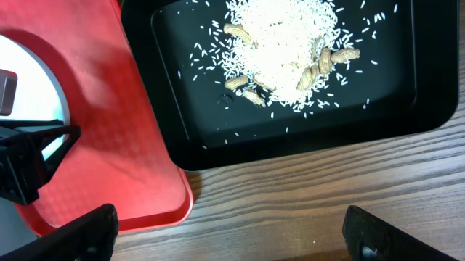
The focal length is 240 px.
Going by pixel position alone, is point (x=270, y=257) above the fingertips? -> no
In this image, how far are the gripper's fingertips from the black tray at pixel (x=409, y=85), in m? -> 0.235 meters
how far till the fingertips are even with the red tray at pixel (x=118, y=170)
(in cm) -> 19.7 centimeters
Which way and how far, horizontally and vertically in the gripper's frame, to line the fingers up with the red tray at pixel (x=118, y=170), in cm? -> left: 15.4 centimeters / down: 11.4 centimeters
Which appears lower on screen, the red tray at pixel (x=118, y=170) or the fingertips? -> the fingertips
